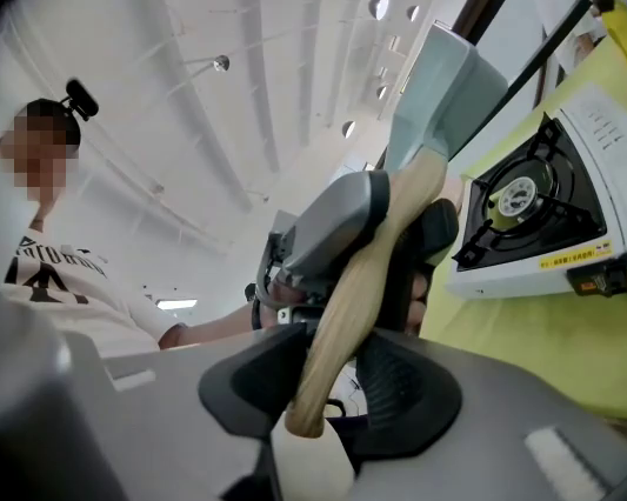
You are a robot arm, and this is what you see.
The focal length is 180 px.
**Question:** If you stretched a string from the spot at (232, 289) straight to the spot at (432, 331), how long would it be?
**Answer:** 16.2 ft.

**Question:** If you stretched a string from the spot at (231, 152) straight to the spot at (171, 269), how long would it be?
**Answer:** 8.8 ft.

**Question:** If you stretched a string from the spot at (266, 202) straight to the spot at (487, 241), how long would it be?
**Answer:** 17.3 ft.

**Question:** If I'm looking through this camera, how far away is the spot at (487, 241)?
**Answer:** 0.6 ft.

**Question:** Give me the depth of the spot at (266, 202).
**Answer:** 16.5 ft.

**Question:** From where this photo was taken, how far away is the spot at (265, 146)?
**Answer:** 13.6 ft.

**Question:** Depth of the spot at (232, 289) from the viewer?
**Answer:** 14.8 ft.

